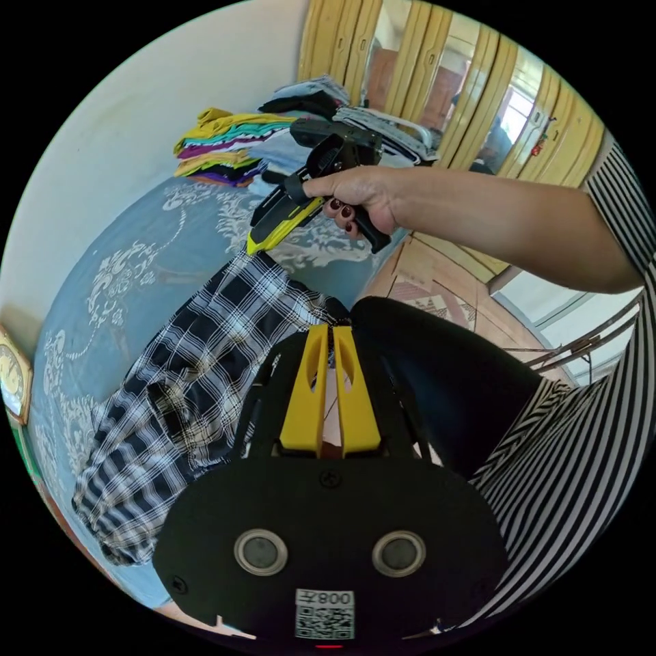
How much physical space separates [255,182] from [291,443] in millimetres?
607

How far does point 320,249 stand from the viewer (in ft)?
1.22

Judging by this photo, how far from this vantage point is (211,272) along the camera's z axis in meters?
0.33

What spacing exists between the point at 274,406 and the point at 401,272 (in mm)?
1210

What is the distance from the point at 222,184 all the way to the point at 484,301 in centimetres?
173.8

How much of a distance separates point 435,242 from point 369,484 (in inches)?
62.09

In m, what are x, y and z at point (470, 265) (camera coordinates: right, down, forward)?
(1.132, -0.556, 1.268)

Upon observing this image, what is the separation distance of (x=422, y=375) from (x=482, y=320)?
4.281 ft

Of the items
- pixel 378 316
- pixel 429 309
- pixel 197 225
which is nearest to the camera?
pixel 378 316

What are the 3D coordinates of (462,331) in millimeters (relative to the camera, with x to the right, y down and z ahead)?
(186, -3, 237)

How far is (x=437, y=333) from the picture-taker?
0.24 m

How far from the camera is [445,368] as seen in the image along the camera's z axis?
0.721 feet

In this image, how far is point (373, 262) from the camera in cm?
42.2

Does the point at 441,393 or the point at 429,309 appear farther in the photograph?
the point at 429,309

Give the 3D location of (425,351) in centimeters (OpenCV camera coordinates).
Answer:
(12.6, 2.4, 24.0)

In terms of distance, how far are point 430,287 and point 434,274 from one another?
160mm

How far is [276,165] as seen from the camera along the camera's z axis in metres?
0.35

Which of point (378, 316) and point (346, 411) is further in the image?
point (378, 316)

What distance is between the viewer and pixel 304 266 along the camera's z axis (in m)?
0.35

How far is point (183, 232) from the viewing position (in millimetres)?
372

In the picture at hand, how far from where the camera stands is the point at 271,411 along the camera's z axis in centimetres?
7.1

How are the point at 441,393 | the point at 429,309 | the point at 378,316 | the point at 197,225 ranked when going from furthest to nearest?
the point at 429,309 → the point at 197,225 → the point at 378,316 → the point at 441,393

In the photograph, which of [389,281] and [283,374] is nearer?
[283,374]
